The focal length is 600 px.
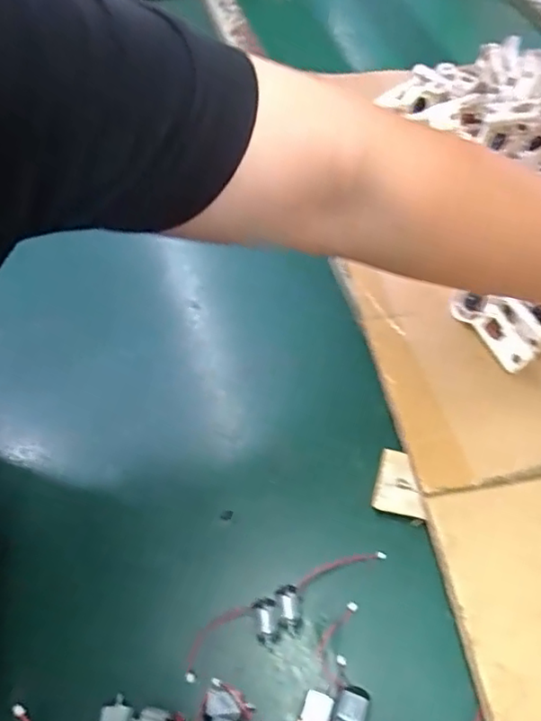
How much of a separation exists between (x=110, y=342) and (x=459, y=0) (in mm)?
811

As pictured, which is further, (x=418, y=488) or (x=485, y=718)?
(x=418, y=488)

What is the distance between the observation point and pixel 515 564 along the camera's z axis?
1.174 feet

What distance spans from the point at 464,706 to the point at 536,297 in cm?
24.9

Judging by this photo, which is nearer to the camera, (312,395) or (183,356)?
(312,395)

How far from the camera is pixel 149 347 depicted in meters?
0.543

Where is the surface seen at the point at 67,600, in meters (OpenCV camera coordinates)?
(-0.141, 0.170, 0.427)

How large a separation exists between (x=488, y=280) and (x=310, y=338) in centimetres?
18.3

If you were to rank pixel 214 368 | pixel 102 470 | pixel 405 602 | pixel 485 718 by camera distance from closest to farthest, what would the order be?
pixel 485 718 → pixel 405 602 → pixel 102 470 → pixel 214 368

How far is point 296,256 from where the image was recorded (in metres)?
0.546

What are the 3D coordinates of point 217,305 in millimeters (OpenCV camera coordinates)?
(-46, -47, 546)

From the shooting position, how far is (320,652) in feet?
1.202

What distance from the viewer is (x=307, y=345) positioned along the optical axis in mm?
503

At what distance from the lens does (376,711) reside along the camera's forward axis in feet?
1.106

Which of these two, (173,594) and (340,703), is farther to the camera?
(173,594)

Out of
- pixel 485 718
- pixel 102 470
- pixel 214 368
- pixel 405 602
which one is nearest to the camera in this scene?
pixel 485 718

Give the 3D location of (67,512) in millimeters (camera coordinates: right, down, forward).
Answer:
(-150, 115, 458)

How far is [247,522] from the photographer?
43.1 cm

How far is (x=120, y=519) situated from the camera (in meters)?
0.451

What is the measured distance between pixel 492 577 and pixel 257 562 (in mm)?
158

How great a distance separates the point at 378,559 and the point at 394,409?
11.3 centimetres

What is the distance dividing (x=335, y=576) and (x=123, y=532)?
6.33 inches

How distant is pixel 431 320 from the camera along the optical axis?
50.2 centimetres
